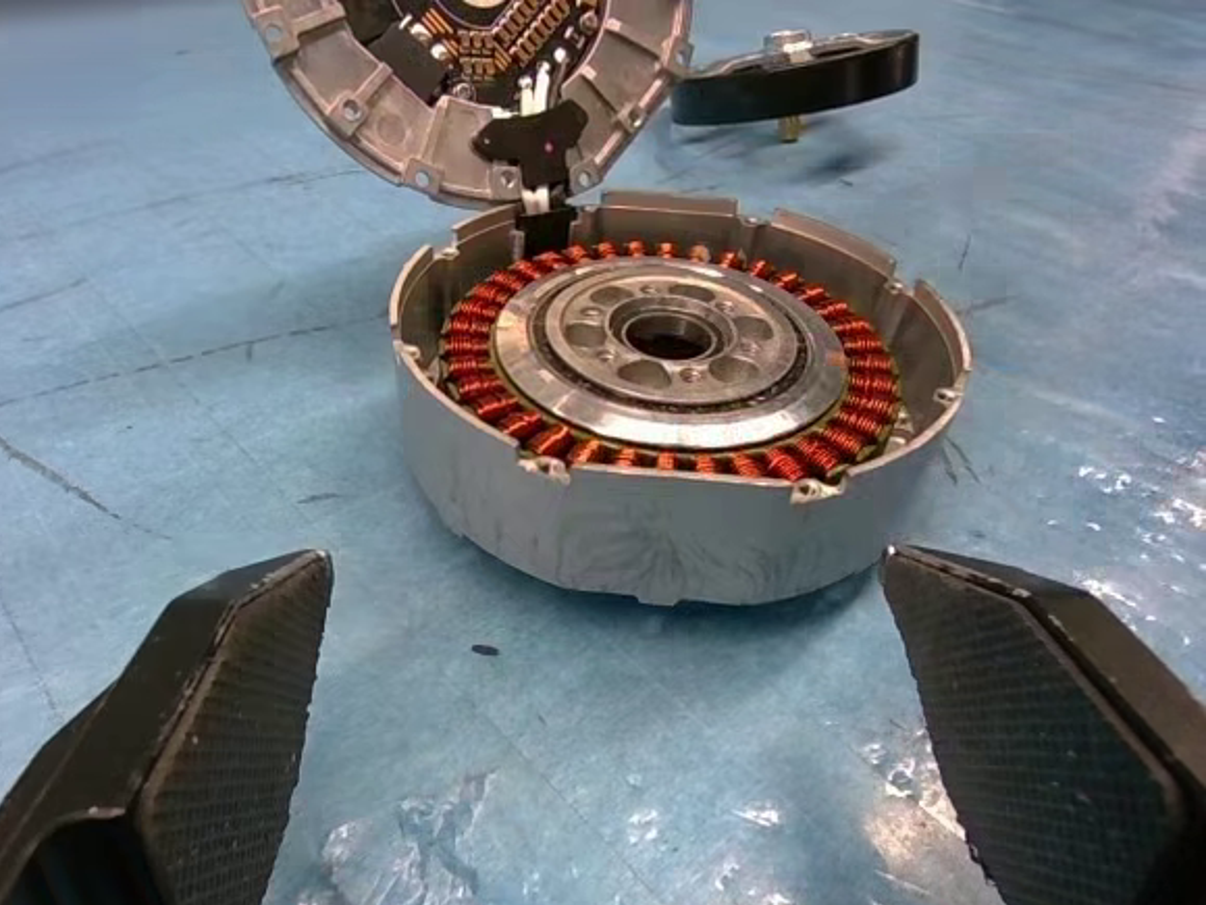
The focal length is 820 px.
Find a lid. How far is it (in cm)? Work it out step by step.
Location: (473, 102)
Edge pixels: (302, 105), (658, 105)
Size in the image = 658 - 302 = 356 px
Real size ~ 7.3 cm
Distance = focal length * real size / size in the image = 820 * 7.3 / 356 = 16.8 cm
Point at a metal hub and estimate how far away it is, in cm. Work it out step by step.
Location: (755, 385)
Edge pixels: (495, 345), (846, 363)
Size in the image = sqrt((846 - 495)**2 + (363 - 345)**2) = 351 px
Real size ~ 6.0 cm
Distance = focal length * real size / size in the image = 820 * 6.0 / 351 = 14.0 cm
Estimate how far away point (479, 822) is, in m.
0.106
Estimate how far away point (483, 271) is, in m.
0.166
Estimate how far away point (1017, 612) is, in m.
0.077
